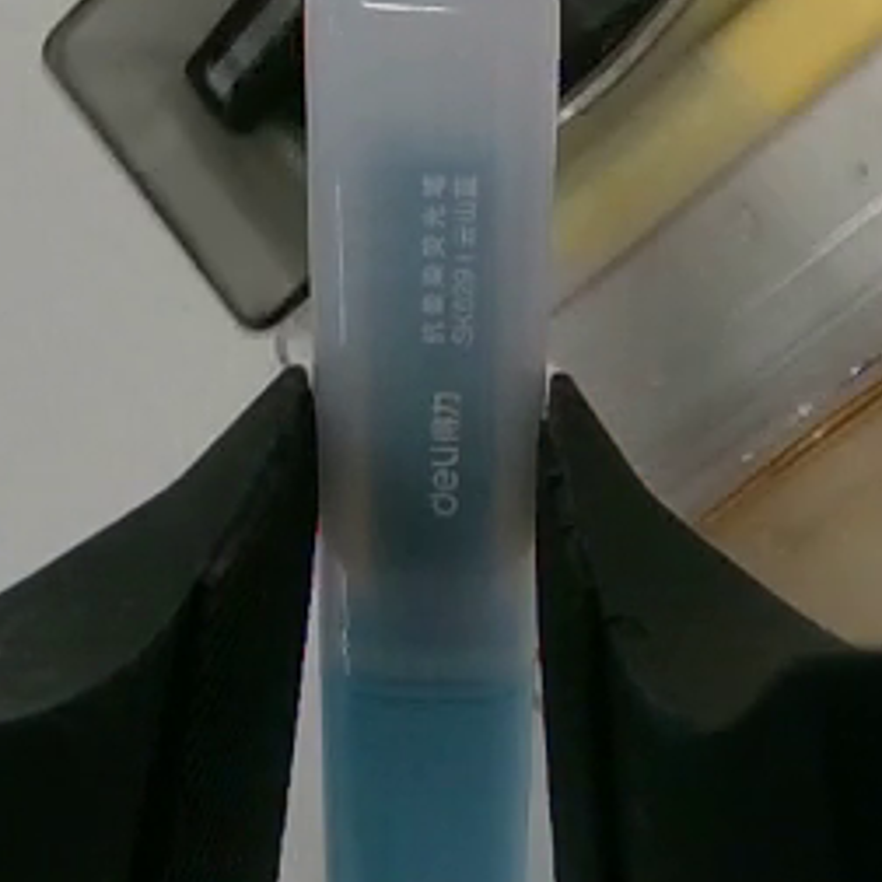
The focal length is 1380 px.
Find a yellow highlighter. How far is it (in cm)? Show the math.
Pixel: (740, 85)
Edge pixels: (686, 53), (761, 145)
Size in pixels = sqrt((761 - 686)**2 + (145 - 53)**2) = 119 px
True size ~ 2.6 cm
Distance = focal length * true size / size in pixels = 1380 * 2.6 / 119 = 30.2 cm
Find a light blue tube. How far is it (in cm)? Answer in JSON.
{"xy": [425, 544], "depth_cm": 14.1}
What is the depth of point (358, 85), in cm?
13.2
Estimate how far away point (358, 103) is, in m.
0.13
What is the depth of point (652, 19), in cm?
26.3
